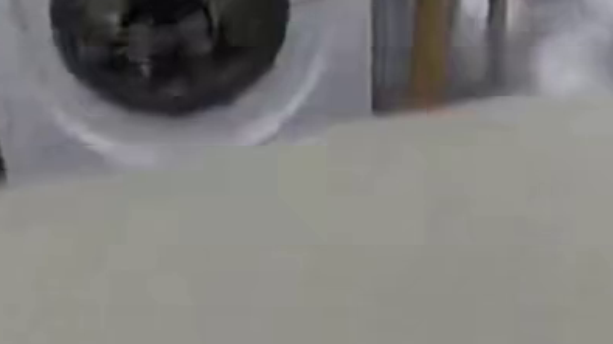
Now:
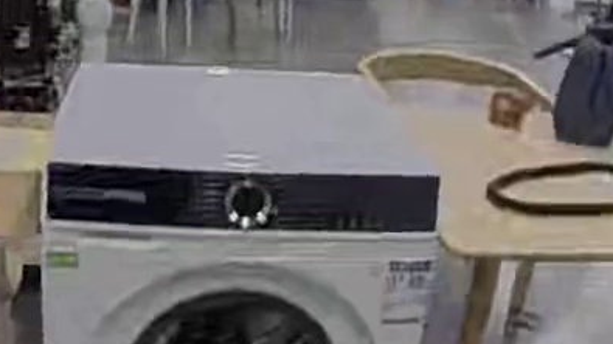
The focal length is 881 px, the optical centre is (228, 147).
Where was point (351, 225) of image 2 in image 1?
out of view
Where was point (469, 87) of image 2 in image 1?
out of view
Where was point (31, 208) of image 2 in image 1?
out of view
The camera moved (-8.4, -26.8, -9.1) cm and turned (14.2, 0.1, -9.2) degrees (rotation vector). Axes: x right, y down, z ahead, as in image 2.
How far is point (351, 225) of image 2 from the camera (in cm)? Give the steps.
Same point in image 1: out of view, so can't triangulate
Depth by eye ≈ 129.2 cm
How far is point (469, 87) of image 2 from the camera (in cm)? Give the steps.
Same point in image 1: out of view, so can't triangulate
Depth by eye ≈ 279.0 cm
